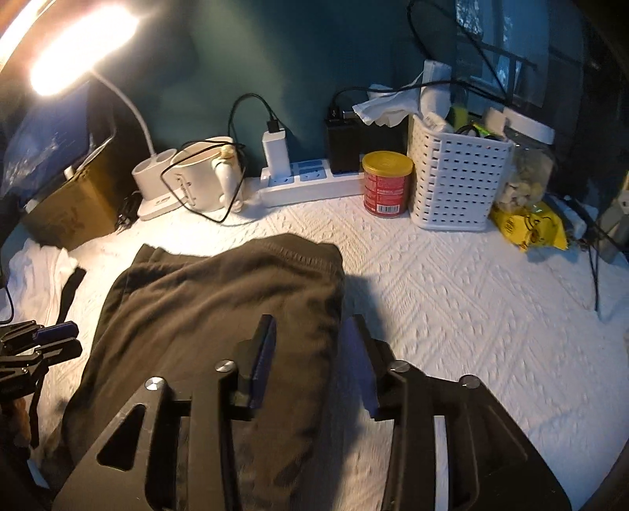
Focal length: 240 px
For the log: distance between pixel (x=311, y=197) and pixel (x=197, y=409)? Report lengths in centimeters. 27.6
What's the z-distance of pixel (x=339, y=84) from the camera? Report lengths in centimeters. 23.2
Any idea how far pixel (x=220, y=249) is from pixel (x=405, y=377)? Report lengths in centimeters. 24.3
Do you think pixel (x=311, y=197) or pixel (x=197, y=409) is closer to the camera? pixel (x=197, y=409)
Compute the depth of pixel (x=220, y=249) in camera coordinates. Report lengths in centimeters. 26.5
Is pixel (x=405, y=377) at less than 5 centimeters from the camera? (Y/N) N
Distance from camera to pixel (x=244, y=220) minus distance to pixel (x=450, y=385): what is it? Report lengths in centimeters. 22.8
